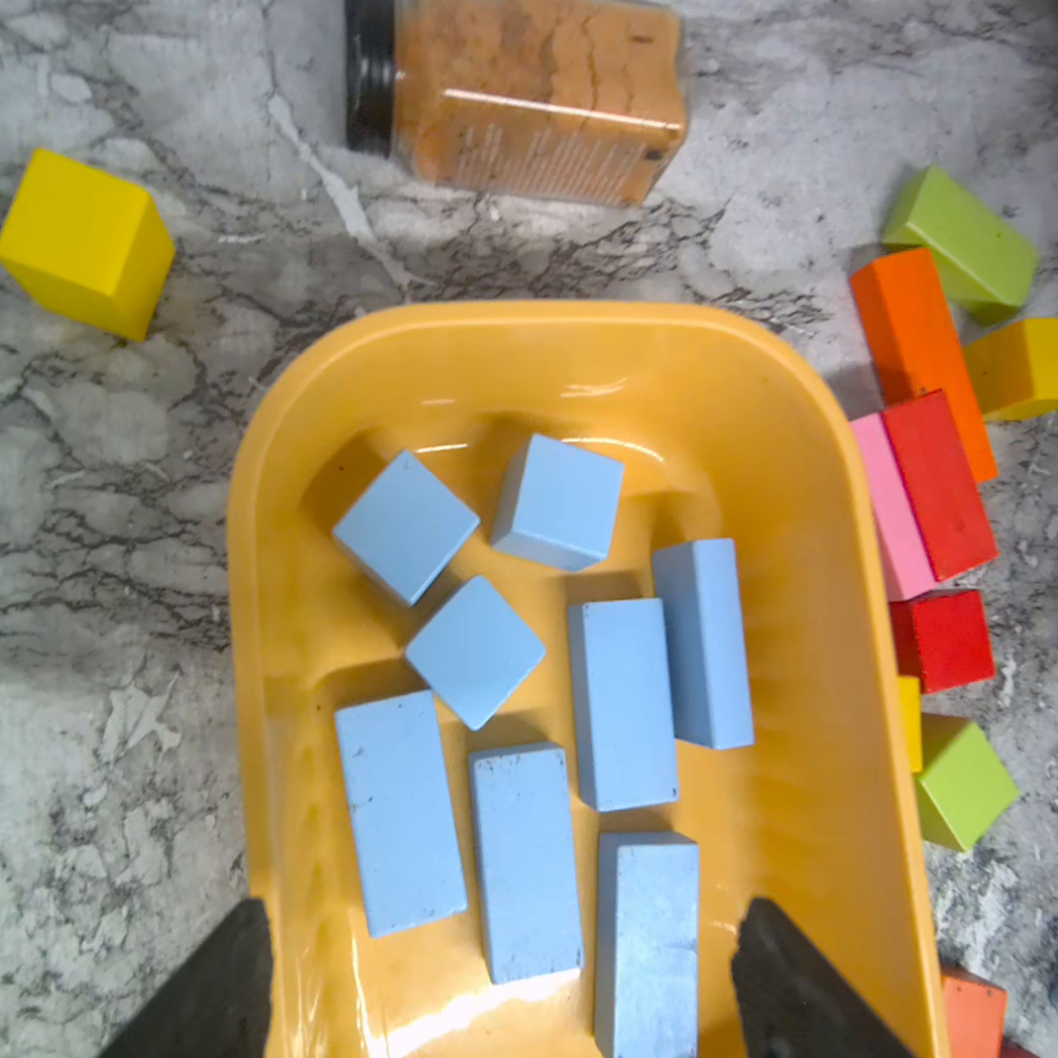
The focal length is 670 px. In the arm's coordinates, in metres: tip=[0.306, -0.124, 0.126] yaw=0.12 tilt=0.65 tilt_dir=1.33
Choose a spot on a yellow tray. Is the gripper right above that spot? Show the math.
Yellow tray: pixel (404, 1045)
Spot straight below the gripper: (406, 791)
Gap right in the image ≈ 0.003 m
Gap up in the image ≈ -0.071 m
Image right, in the arm's axes = (cos(yaw), sin(yaw)) = (cos(0.12), sin(0.12)) = (0.993, 0.120)
Image up, in the arm's axes = (-sin(yaw), cos(yaw)) = (-0.120, 0.993)
Move = gap right × image right + gap up × image up = 0.003 × (0.993, 0.120) + (-0.071) × (-0.120, 0.993) = (0.011, -0.070) m
Goal = tip + move = (0.306, -0.124) + (0.011, -0.070) = (0.317, -0.194) m
Length of the move = √(0.011² + (-0.070)²) = 0.071 m
Lined up (within 0.02 m)? 0.071 ≥ 0.02, so no
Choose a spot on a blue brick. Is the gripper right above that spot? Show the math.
Blue brick: pixel (404, 834)
Spot straight below the gripper: (406, 791)
Gap right in the image ≈ 0.000 m
Gap up in the image ≈ -0.011 m
Image right, in the arm's axes = (cos(yaw), sin(yaw)) = (cos(0.12), sin(0.12)) = (0.993, 0.120)
Image up, in the arm's axes = (-sin(yaw), cos(yaw)) = (-0.120, 0.993)
Move = gap right × image right + gap up × image up = 0.000 × (0.993, 0.120) + (-0.011) × (-0.120, 0.993) = (0.001, -0.011) m
Goal = tip + move = (0.306, -0.124) + (0.001, -0.011) = (0.307, -0.135) m
Length of the move = √(0.001² + (-0.011)²) = 0.011 m
Lined up (within 0.02 m)? 0.011 < 0.02, so yes
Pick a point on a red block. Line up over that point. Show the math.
Red block: pixel (932, 462)
Spot straight below the gripper: (406, 791)
Gap right in the image ≈ 0.176 m
Gap up in the image ≈ 0.096 m
Image right, in the arm's axes = (cos(yaw), sin(yaw)) = (cos(0.12), sin(0.12)) = (0.993, 0.120)
Image up, in the arm's axes = (-sin(yaw), cos(yaw)) = (-0.120, 0.993)
Move = gap right × image right + gap up × image up = 0.176 × (0.993, 0.120) + 0.096 × (-0.120, 0.993) = (0.163, 0.116) m
Goal = tip + move = (0.306, -0.124) + (0.163, 0.116) = (0.469, -0.008) m
Length of the move = √(0.163² + 0.116²) = 0.200 m
Lined up before moving (within 0.02 m)? 0.200 ≥ 0.02, so no
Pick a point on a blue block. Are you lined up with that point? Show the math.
Blue block: pixel (522, 797)
Spot straight below the gripper: (406, 791)
Gap right in the image ≈ 0.034 m
Gap up in the image ≈ -0.003 m
Image right, in the arm's axes = (cos(yaw), sin(yaw)) = (cos(0.12), sin(0.12)) = (0.993, 0.120)
Image up, in the arm's axes = (-sin(yaw), cos(yaw)) = (-0.120, 0.993)
Move = gap right × image right + gap up × image up = 0.034 × (0.993, 0.120) + (-0.003) × (-0.120, 0.993) = (0.034, 0.001) m
Goal = tip + move = (0.306, -0.124) + (0.034, 0.001) = (0.340, -0.123) m
Length of the move = √(0.034² + 0.001²) = 0.034 m
Lined up (within 0.02 m)? 0.034 ≥ 0.02, so no
